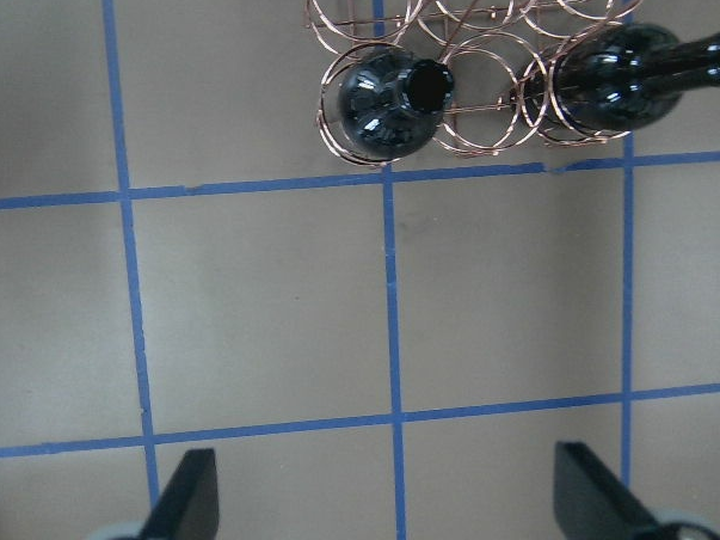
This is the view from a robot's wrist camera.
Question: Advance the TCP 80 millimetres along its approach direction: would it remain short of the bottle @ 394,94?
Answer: Yes.

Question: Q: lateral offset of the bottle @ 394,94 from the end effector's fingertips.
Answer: Right by 1.6 centimetres.

